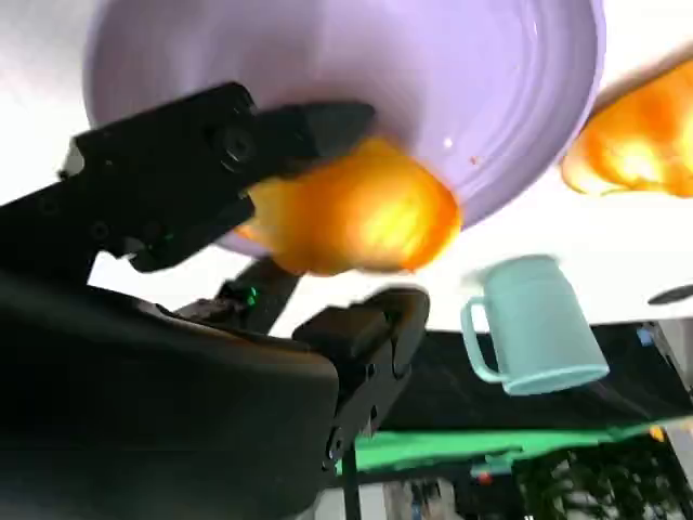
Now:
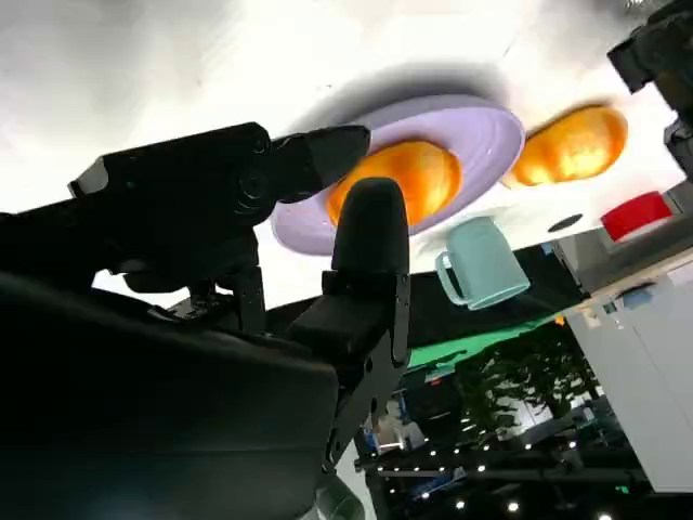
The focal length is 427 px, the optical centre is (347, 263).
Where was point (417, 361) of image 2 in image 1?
[455, 449]
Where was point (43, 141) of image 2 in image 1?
out of view
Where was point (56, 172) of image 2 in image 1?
out of view
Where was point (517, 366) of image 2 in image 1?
[596, 477]
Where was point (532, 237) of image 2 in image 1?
[621, 309]
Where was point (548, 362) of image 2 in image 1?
[638, 482]
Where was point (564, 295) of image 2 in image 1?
[666, 402]
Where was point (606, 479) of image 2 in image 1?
out of view
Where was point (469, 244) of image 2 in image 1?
[516, 291]
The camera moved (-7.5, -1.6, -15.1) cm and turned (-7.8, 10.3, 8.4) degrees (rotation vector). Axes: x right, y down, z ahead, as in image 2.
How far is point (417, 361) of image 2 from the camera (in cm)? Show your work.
In image 1: (455, 449)
Lens distortion: small
Corrected for the turn = (455, 449) rotated by (7.8, -10.3, -8.4) degrees = (393, 368)
Disparity in x = 393 − 417 = -24 px
Pixels from centre = 393 − 347 = 46 px
Depth = (focal length × move right − pixels from centre × move ahead) / disparity = (427 × (-7.5) − 46 × (-15.1)) / (-24) = (-3202.5 − (-694.6)) / (-24) = -2507.9 / (-24) = 104.5 cm
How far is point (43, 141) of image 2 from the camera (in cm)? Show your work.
In image 1: out of view, so can't triangulate
Depth ≈ 19.8 cm
